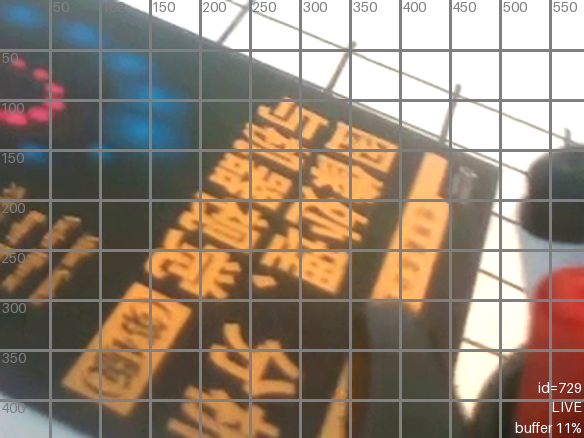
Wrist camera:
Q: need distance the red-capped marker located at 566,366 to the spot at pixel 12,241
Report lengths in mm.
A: 152
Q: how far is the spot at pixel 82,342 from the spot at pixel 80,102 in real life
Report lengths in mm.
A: 98
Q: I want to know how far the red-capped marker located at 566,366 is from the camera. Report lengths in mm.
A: 132
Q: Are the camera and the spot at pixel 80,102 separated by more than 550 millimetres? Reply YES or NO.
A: NO
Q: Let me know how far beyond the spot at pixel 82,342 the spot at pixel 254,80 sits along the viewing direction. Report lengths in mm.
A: 121
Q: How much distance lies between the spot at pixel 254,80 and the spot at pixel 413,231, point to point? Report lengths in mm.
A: 77
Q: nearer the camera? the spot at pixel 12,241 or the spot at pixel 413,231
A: spot at pixel 12,241
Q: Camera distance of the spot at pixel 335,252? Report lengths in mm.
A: 292
